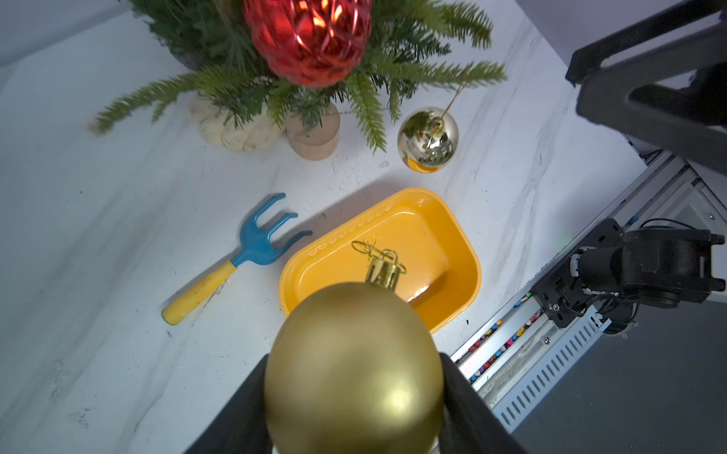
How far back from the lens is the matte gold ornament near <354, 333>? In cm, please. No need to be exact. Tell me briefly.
About 7 cm from the camera.
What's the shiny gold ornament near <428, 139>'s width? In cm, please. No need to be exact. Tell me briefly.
About 6 cm across.
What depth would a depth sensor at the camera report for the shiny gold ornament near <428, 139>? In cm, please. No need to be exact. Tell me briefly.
The shiny gold ornament near <428, 139> sits about 24 cm away.
